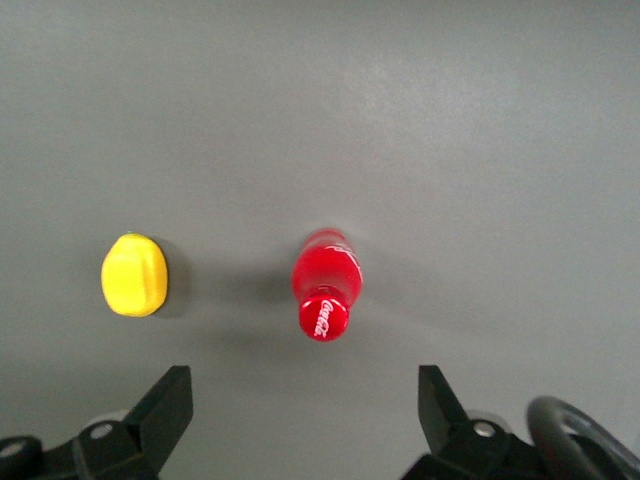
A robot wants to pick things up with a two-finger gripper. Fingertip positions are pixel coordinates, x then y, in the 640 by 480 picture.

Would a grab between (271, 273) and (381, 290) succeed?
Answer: Yes

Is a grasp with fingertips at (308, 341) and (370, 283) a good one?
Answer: Yes

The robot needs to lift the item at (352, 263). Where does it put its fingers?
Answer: [[284, 287], [365, 289]]

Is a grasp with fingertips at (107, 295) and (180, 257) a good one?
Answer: Yes

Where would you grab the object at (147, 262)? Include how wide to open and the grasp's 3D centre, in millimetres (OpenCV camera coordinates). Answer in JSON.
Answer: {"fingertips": [[100, 276], [184, 280]], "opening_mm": 83, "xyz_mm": [-178, 38, 375]}

